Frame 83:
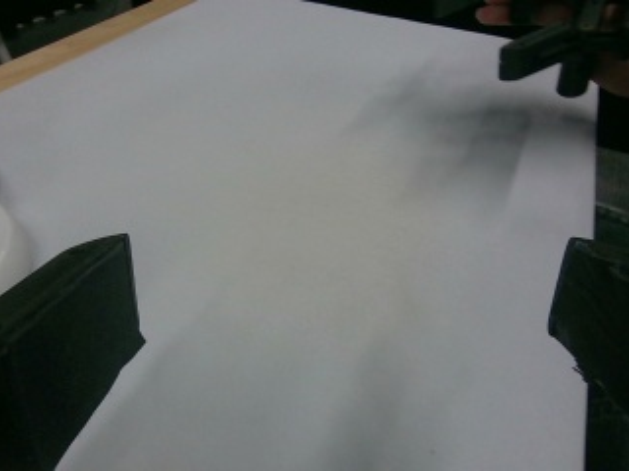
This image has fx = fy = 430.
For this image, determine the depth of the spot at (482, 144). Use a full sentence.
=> Seen from the camera, the spot at (482, 144) lies at a depth of 35.5 cm.
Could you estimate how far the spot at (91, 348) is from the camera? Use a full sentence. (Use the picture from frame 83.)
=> The camera is separated from the spot at (91, 348) by 7.4 cm.
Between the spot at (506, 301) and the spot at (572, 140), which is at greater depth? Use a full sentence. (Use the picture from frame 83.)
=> As for the spot at (506, 301) and the spot at (572, 140), the farther away is the spot at (572, 140).
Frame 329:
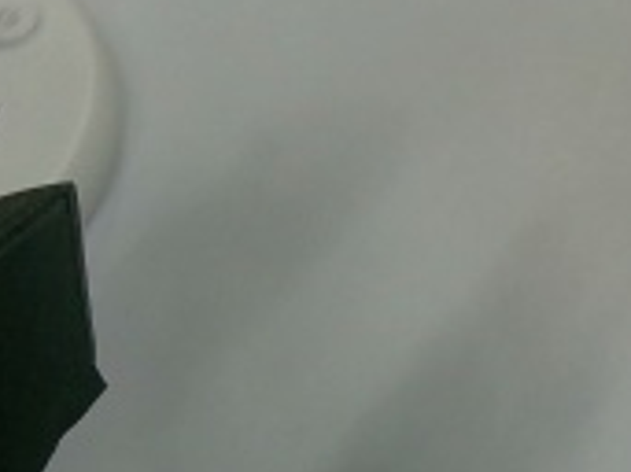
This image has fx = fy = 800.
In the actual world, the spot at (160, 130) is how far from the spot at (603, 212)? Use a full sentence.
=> Measured point to point, the spot at (160, 130) and the spot at (603, 212) are 13.1 cm apart.
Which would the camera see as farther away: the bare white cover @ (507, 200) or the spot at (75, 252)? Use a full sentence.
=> Out of the bare white cover @ (507, 200) and the spot at (75, 252), the one further from the camera is the bare white cover @ (507, 200).
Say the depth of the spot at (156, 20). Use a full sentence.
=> The picture puts the spot at (156, 20) at a depth of 25.6 cm.
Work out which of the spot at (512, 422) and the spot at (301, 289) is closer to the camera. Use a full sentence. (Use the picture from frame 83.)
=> Comparing the spot at (512, 422) and the spot at (301, 289), the smaller distance from the camera belongs to the spot at (512, 422).
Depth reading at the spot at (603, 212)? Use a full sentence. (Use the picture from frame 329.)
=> The spot at (603, 212) has a depth from the camera of 22.6 cm.
